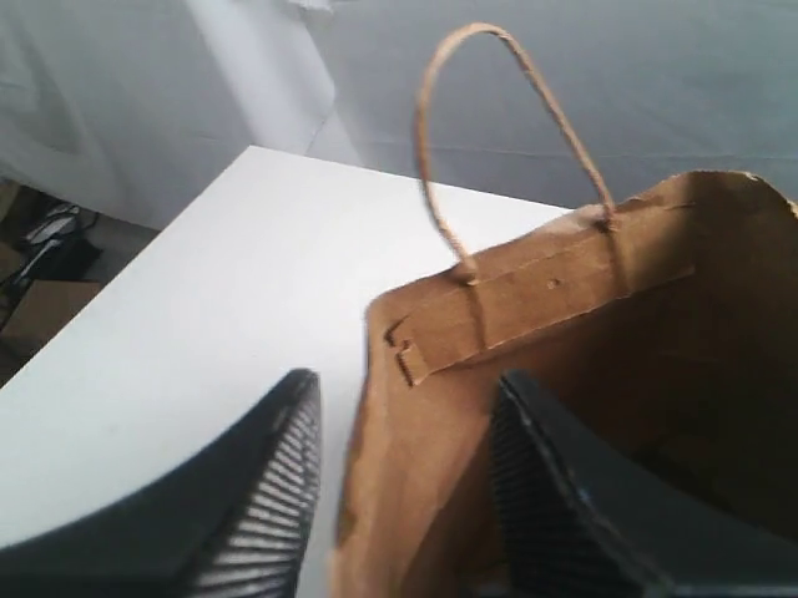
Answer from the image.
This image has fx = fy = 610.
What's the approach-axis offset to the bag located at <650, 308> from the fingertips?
Approximately 7.5 in.
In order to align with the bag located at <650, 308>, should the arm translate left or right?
Right, that's it.
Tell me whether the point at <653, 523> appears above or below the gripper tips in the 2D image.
In the 2D image, the point at <653, 523> is below the gripper tips.
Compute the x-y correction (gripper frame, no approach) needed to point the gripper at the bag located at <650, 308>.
Shift 5.2 in right and 2.2 in down.
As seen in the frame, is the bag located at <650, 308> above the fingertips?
Yes.
